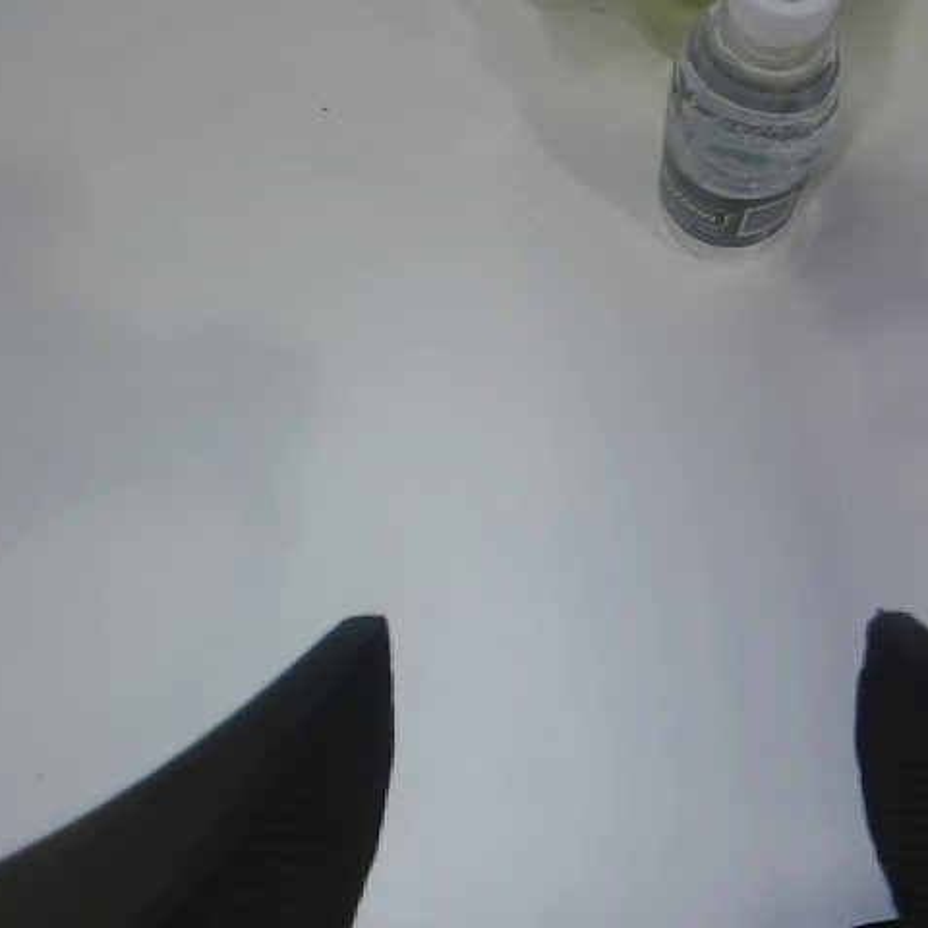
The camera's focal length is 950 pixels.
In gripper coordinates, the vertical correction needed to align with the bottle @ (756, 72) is 7.1 cm up.
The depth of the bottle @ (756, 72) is 29.0 cm.
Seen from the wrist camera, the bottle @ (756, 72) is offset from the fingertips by 4.2 cm to the right.
